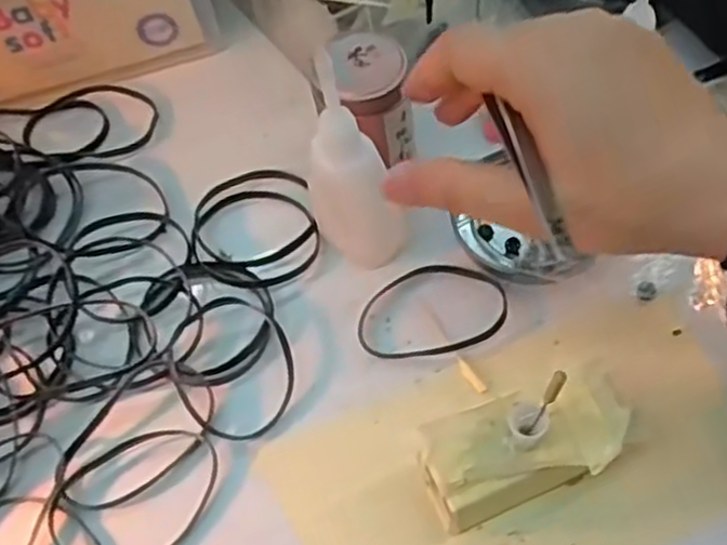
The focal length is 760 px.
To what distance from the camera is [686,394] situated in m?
0.32

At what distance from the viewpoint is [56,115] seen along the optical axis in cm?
45.4

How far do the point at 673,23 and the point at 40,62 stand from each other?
35.0 centimetres

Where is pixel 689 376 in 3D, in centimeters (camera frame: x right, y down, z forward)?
(14.6, 4.6, 32.1)

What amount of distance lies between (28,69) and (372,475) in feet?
0.94

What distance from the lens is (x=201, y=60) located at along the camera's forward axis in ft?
1.55

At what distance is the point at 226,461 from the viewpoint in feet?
1.09

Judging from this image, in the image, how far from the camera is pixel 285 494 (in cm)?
31.9

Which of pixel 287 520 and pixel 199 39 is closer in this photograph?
pixel 287 520

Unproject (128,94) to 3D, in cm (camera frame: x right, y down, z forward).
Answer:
(-12.4, -9.4, 45.8)

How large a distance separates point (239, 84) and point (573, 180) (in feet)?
0.84

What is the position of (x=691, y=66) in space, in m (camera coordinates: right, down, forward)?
(0.188, -0.117, 0.427)

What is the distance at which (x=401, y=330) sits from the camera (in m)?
0.36

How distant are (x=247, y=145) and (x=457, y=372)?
0.18 metres

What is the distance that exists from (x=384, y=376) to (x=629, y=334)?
11.4cm

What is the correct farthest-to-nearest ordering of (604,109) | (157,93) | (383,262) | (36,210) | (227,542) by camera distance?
(157,93) > (36,210) > (383,262) > (227,542) > (604,109)

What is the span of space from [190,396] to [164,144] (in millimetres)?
155

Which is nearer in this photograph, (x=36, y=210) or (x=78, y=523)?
(x=78, y=523)

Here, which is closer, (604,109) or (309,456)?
(604,109)

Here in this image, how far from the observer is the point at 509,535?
0.29 metres

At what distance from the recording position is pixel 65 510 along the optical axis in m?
0.33

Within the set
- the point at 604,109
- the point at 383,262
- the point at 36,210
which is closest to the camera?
the point at 604,109

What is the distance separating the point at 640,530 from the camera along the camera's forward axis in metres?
0.29
